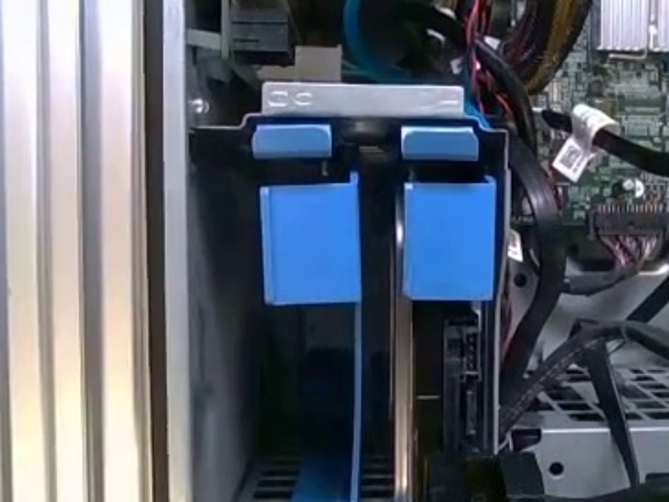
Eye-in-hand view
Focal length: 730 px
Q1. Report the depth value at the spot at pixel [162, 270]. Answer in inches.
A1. Roughly 5.8 inches

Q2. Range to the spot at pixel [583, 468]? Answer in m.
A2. Roughly 0.216 meters

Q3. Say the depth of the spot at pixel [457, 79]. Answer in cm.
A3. Roughly 21.4 centimeters

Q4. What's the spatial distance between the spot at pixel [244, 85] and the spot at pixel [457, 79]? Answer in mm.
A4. Roughly 67 millimeters

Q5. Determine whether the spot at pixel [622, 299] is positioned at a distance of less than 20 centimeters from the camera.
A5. No

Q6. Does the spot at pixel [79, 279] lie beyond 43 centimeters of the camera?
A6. No

